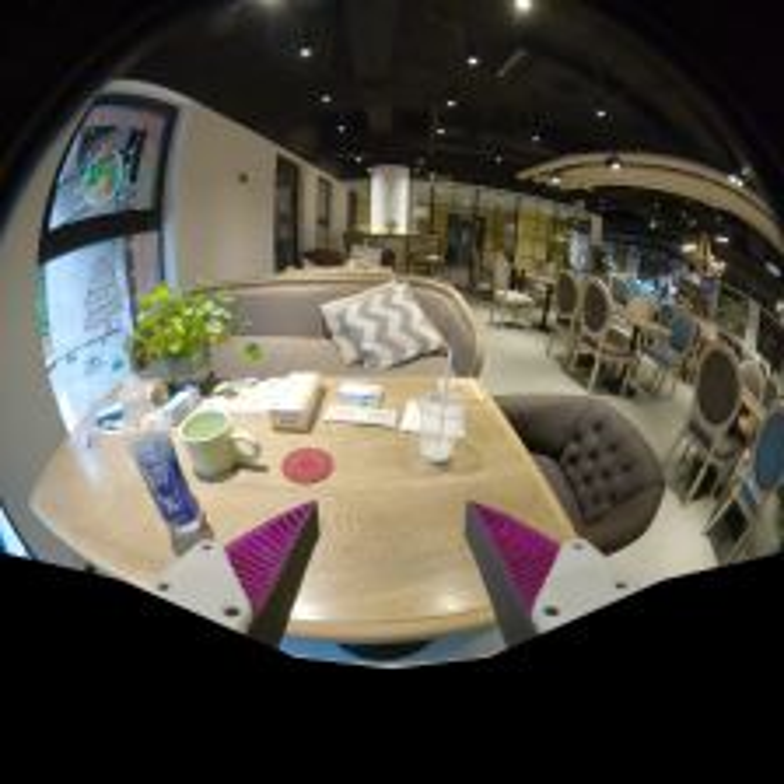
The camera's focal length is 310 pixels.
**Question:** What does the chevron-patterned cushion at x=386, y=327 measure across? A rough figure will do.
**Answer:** 1 ft

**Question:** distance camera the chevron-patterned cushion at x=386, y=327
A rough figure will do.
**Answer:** 5 ft

